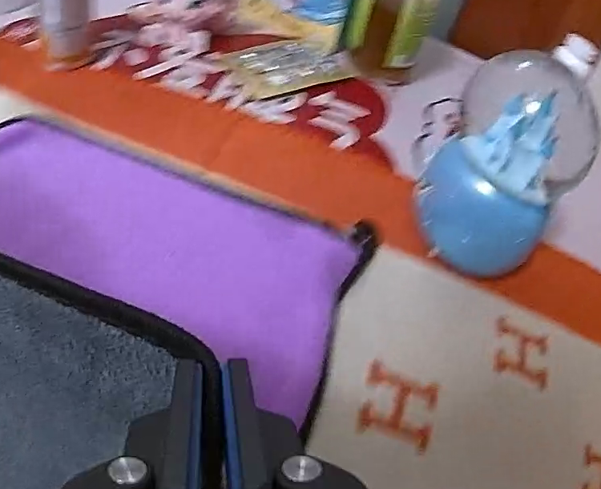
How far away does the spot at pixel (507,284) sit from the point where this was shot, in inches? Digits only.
13.5

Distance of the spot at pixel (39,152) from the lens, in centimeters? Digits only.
30.6

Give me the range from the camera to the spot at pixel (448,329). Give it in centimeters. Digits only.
30.7

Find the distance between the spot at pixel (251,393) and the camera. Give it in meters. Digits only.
0.104

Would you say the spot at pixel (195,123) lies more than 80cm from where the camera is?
no

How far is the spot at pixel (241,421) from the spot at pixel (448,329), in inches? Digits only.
9.5

